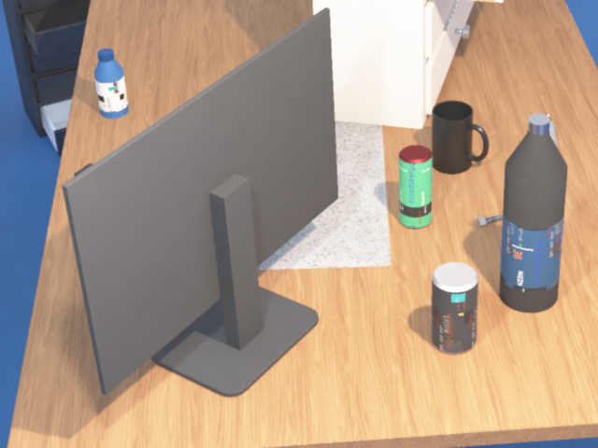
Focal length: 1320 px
the can seen at (454, 307) distance from viewpoint ... 6.1 ft
pixel (284, 301) depth value ... 6.6 ft
which farther the mug seen at (454, 137) vs the bottle seen at (533, 220) ... the mug
distance between the bottle seen at (533, 220) and the mug seen at (454, 137) ... 1.3 ft
pixel (257, 401) depth estimate ... 6.0 ft
distance from camera to pixel (257, 108) ... 5.9 ft
range pixel (288, 315) to the can seen at (454, 307) ... 0.9 ft
